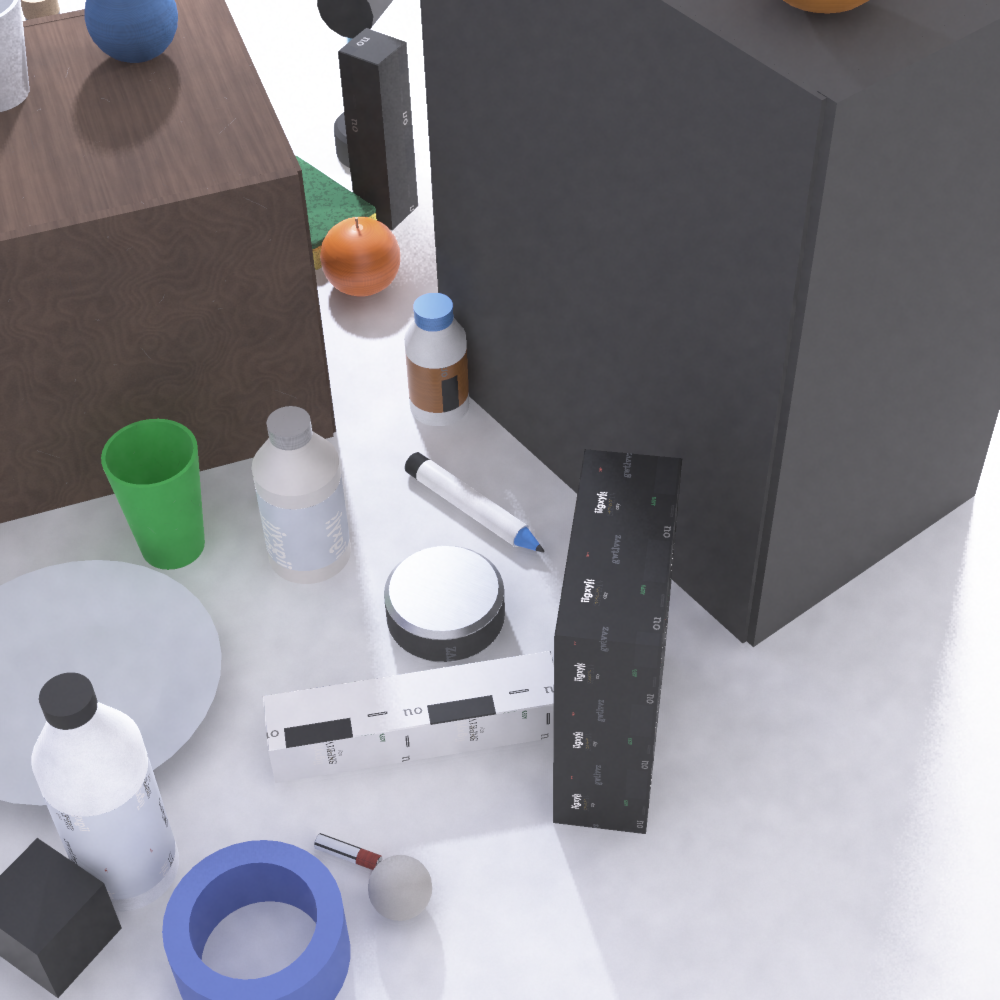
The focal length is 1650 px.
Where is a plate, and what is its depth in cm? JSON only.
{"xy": [107, 641], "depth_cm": 117.8}
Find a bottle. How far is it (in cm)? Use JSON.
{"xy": [301, 500], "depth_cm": 114.8}
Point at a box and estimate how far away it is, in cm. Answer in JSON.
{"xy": [410, 716], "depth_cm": 108.6}
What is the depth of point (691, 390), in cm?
106.6
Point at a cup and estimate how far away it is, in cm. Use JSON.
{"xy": [164, 504], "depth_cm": 116.4}
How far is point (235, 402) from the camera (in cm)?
125.5
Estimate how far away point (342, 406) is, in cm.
133.9
